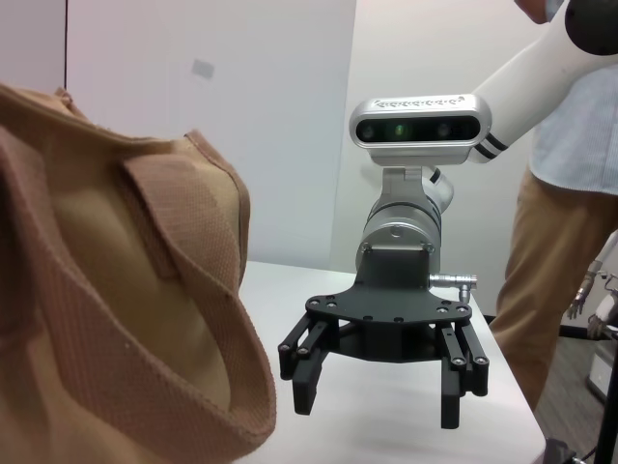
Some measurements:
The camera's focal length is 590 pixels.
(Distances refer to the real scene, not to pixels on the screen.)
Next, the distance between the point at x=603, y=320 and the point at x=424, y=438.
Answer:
1.41 metres
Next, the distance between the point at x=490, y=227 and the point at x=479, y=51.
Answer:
0.62 metres
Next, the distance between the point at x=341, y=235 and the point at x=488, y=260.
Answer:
0.58 metres
